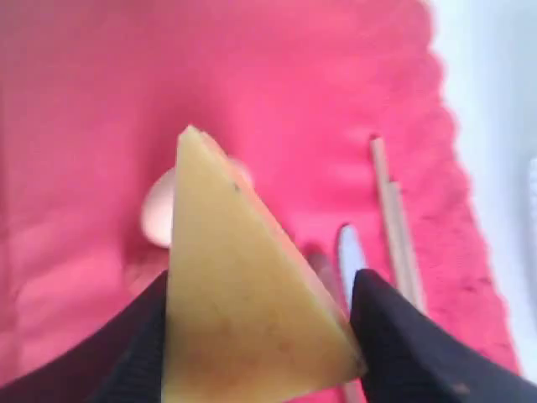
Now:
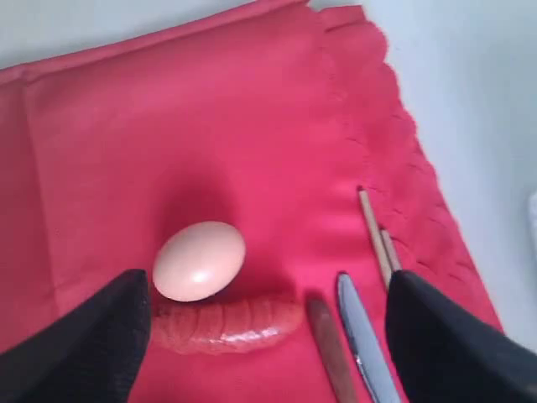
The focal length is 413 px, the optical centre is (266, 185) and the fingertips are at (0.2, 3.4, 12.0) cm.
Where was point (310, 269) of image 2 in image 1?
[313, 218]
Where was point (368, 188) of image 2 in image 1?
[383, 136]
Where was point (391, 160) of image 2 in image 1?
[411, 109]
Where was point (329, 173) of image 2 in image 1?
[343, 116]
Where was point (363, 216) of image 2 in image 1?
[373, 166]
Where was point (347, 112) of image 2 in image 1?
[372, 53]
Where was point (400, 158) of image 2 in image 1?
[421, 107]
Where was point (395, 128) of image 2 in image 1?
[421, 75]
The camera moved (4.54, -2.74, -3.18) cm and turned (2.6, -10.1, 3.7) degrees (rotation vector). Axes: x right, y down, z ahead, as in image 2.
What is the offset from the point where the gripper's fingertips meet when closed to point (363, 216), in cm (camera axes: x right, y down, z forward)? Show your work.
In image 1: (373, 166)
Lens distortion: small
Without the rotation = (373, 166) rotated by (-2.6, 10.1, -3.7) degrees = (454, 174)
Disparity in x = 454 - 363 = 91 px
Pixels from centre = 454 - 266 = 188 px
Depth = (focal length × move right - pixels from centre × move ahead) / disparity = (413 × 4.54 - 188 × (-3.18)) / 91 = (1875.02 - (-597.84)) / 91 = 2472.86 / 91 = 27.2 cm
Right of the camera = (x - centre x) × depth / focal length = (363 - 266) × 27.2 / 413 = 6.4 cm
Down from the camera = (y - centre y) × depth / focal length = (216 - 185) × 27.2 / 413 = 2.0 cm
Offset = (right, down, depth) - fingertips = (6.4, 2.0, 27.2) - (0.2, 3.4, 12.0) = (6.2, -1.4, 15.2) cm
Is that point where the fingertips would close? no
